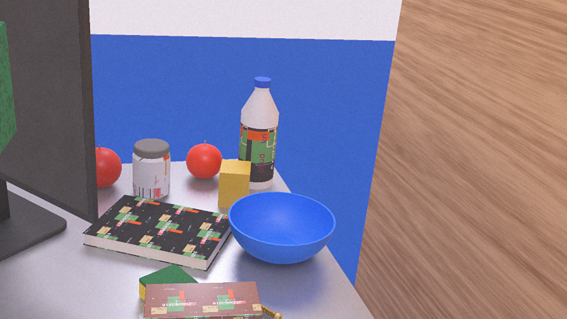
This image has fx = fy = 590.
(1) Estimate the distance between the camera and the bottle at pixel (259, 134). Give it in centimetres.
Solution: 107cm.
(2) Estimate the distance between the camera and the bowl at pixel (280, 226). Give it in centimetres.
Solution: 98cm.
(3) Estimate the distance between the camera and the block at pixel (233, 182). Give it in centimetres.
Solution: 103cm.
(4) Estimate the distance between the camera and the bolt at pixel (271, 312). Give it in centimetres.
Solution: 78cm.
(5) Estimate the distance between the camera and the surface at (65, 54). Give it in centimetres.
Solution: 69cm.
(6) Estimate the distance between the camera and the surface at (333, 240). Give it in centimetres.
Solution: 229cm.
